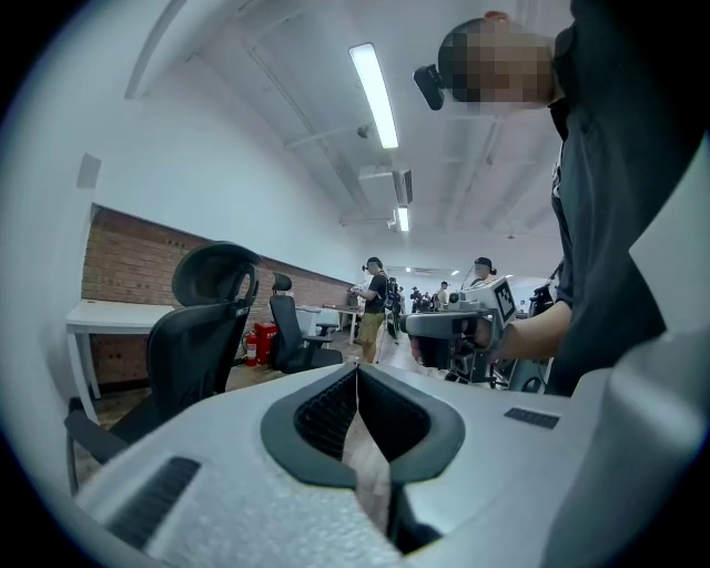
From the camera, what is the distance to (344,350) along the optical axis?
2844mm

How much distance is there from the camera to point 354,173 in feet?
9.449

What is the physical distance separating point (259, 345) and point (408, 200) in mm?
3254

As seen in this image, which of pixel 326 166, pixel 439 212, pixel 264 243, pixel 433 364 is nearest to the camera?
pixel 433 364

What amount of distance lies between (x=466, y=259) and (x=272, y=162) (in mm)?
5362

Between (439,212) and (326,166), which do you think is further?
(439,212)

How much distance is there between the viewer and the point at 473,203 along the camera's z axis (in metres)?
3.446

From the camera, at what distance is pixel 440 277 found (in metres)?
4.918

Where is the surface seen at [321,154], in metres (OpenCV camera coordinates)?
(-0.547, -2.008, 2.255)

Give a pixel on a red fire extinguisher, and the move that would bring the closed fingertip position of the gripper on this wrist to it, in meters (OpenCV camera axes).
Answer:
(251, 350), offset (-1.205, 0.738, 1.550)

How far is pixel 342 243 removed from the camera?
4212 mm

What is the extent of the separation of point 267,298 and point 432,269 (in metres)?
4.503

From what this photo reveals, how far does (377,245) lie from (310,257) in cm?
293.7

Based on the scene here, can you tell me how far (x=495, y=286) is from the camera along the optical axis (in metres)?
0.200

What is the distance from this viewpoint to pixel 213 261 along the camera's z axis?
0.330 metres

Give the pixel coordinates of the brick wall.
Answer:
(138, 266)

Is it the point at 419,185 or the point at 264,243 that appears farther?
the point at 419,185

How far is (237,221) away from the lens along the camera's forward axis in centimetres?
161.9

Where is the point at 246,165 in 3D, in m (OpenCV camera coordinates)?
(-1.295, -1.377, 1.550)
